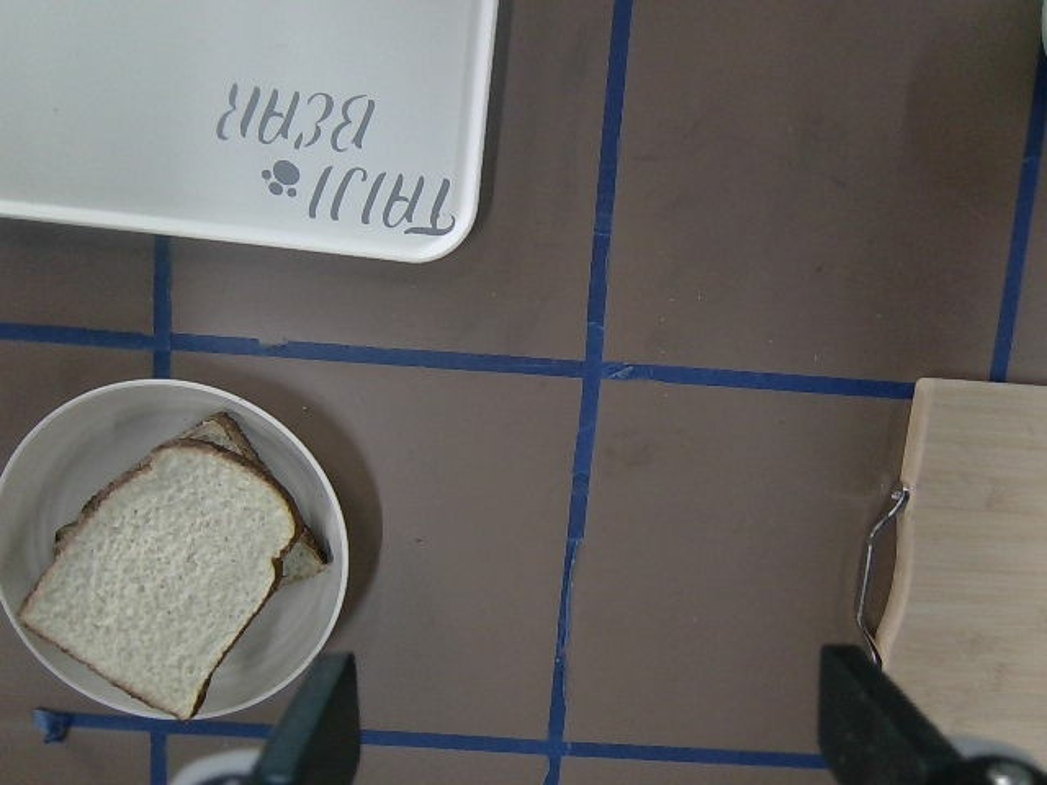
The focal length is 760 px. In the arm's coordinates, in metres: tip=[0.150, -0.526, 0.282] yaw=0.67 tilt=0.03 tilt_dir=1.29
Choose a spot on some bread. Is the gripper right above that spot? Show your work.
Bread: at (166, 568)
Spot straight below the gripper: (538, 446)
Offset right in the image ~ -0.202 m
Offset up in the image ~ -0.054 m
Image right, in the arm's axes = (cos(yaw), sin(yaw)) = (cos(0.67), sin(0.67)) = (0.784, 0.621)
Image up, in the arm's axes = (-sin(yaw), cos(yaw)) = (-0.621, 0.784)
Move = offset right * image right + offset up * image up = -0.202 * (0.784, 0.621) + (-0.054) * (-0.621, 0.784) = (-0.125, -0.168) m
Target = tip + move = (0.150, -0.526) + (-0.125, -0.168) = (0.025, -0.694) m
Distance to move = sqrt((-0.125)**2 + (-0.168)**2) = 0.209 m
Lined up (within 0.02 m)? 0.209 >= 0.02, so no
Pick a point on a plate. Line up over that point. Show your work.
Plate: at (107, 429)
Spot straight below the gripper: (538, 446)
Offset right in the image ~ -0.245 m
Offset up in the image ~ 0.017 m
Image right, in the arm's axes = (cos(yaw), sin(yaw)) = (cos(0.67), sin(0.67)) = (0.784, 0.621)
Image up, in the arm's axes = (-sin(yaw), cos(yaw)) = (-0.621, 0.784)
Move = offset right * image right + offset up * image up = -0.245 * (0.784, 0.621) + 0.017 * (-0.621, 0.784) = (-0.203, -0.139) m
Target = tip + move = (0.150, -0.526) + (-0.203, -0.139) = (-0.053, -0.665) m
Distance to move = sqrt((-0.203)**2 + (-0.139)**2) = 0.246 m
Lined up before moving (within 0.02 m)? 0.246 >= 0.02, so no
